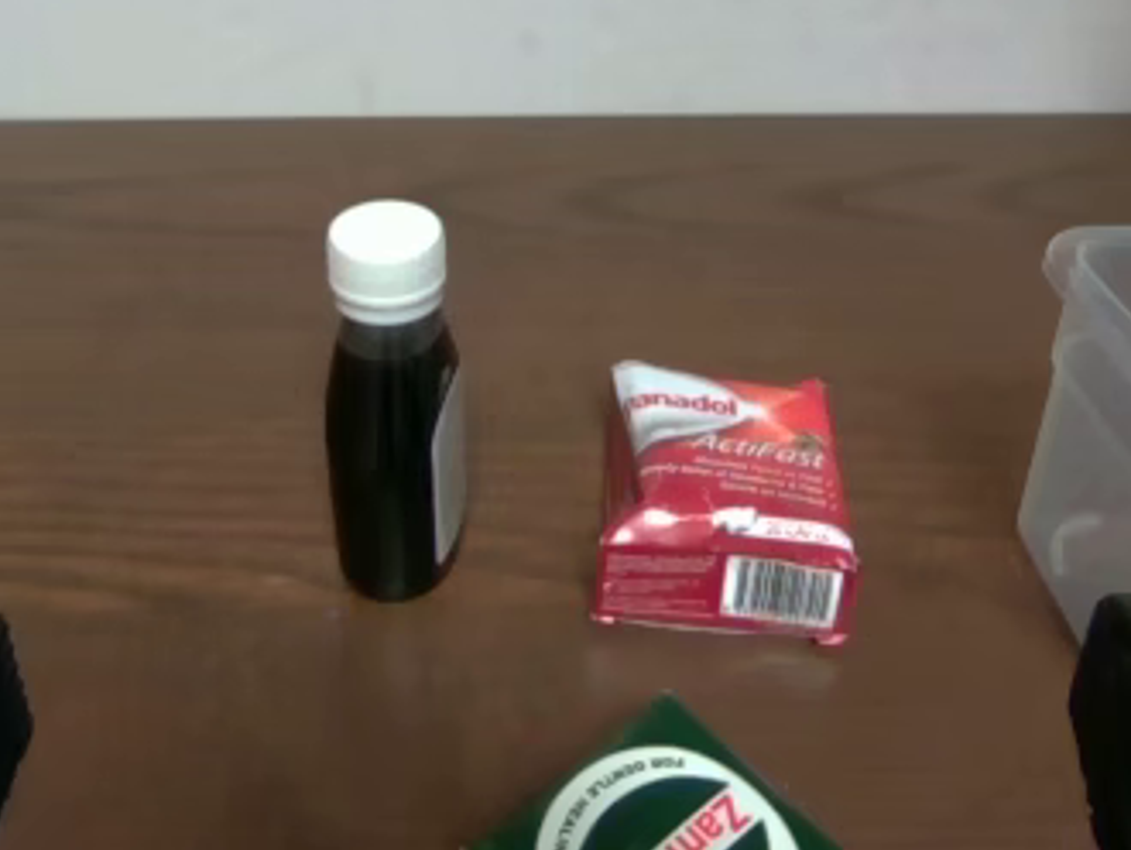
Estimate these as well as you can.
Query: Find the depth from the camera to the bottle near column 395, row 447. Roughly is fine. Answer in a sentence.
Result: The bottle near column 395, row 447 lies at roughly 29 centimetres from the camera.
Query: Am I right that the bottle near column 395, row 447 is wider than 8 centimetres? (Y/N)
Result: N.
